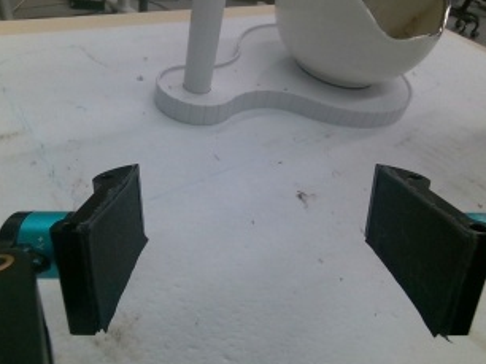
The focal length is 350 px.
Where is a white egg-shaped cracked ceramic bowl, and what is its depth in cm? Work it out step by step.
Pixel: (358, 37)
Opposite edges: (283, 40), (437, 40)
Span in pixels = 437 - 283 = 154 px
Real span: about 11.5 cm
Depth = focal length * real span / span in pixels = 350 * 11.5 / 154 = 26.1 cm
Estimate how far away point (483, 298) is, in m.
0.18
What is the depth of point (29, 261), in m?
0.07
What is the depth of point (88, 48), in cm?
29.1
